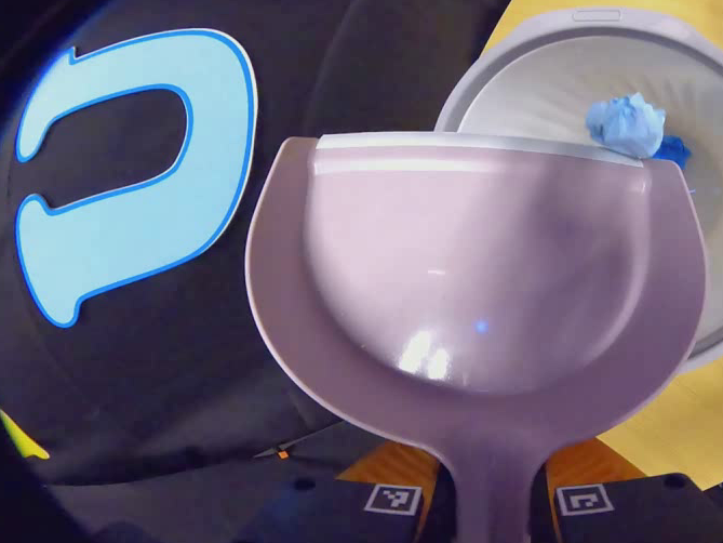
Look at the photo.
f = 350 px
Depth ordering question: the spot at <349, 368> in front of the spot at <554, 404> relative to the camera?
Nope.
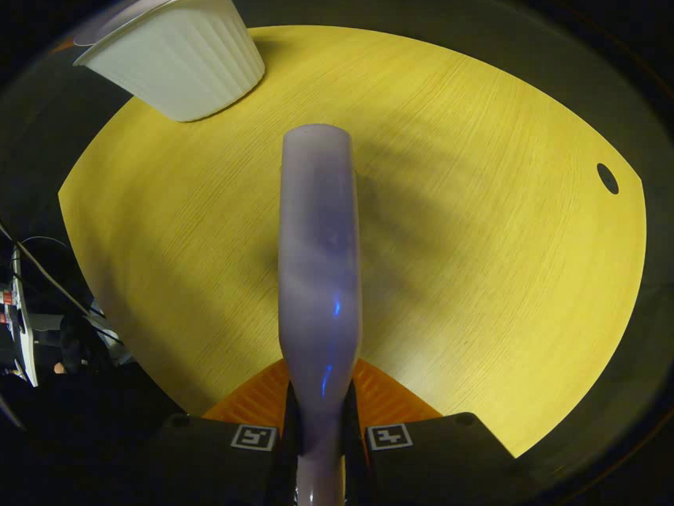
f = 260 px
Depth ordering question: the desktop at <503, 288> in front of the broom at <317, 249> relative to the camera?
Nope.
